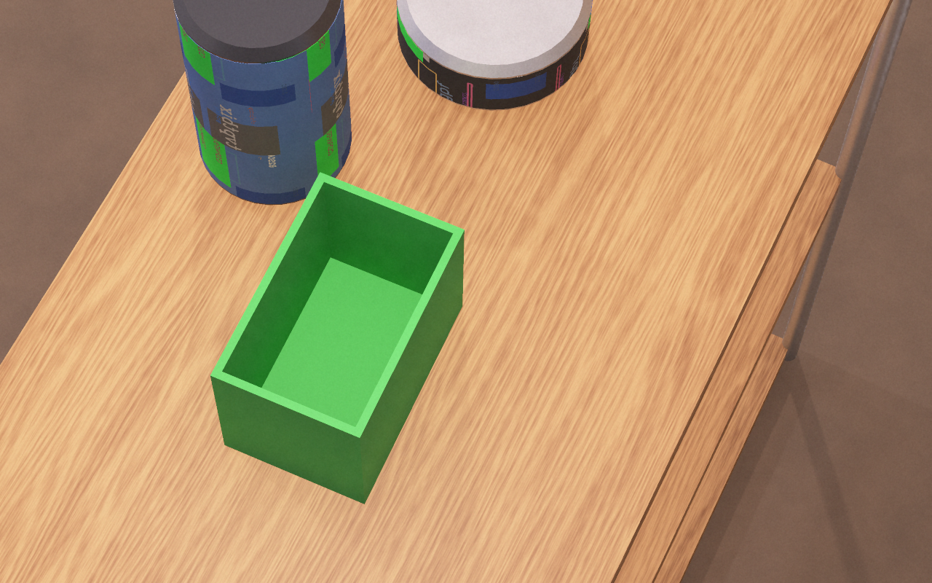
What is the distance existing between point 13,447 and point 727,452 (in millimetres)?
582

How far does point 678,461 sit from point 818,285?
0.758ft

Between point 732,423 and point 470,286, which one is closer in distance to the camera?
point 470,286

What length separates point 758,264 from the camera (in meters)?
1.001

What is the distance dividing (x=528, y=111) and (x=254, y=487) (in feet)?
0.689

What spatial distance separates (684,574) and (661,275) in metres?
0.444

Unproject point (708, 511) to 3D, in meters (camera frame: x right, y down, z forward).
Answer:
(0.145, 0.132, 1.412)

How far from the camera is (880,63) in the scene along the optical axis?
1.161 metres

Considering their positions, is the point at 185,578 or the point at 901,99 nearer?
the point at 185,578

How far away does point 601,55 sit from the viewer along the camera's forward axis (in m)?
1.046

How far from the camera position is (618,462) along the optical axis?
0.960 m

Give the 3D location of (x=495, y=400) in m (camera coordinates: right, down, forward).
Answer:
(0.012, 0.045, 0.971)

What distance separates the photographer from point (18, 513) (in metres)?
0.947

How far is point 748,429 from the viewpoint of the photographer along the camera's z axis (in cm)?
143.6

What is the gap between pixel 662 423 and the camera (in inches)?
38.09

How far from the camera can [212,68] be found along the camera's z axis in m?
0.916

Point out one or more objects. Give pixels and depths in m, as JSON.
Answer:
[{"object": "can", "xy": [267, 92], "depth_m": 0.924}]
